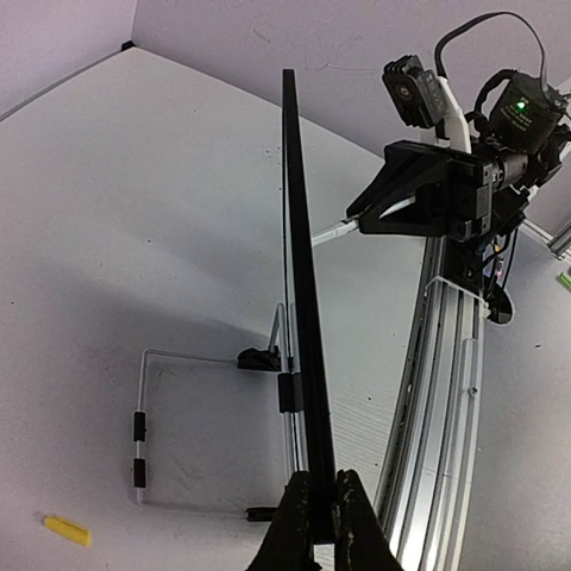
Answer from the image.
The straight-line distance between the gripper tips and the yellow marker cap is 31.4 centimetres.
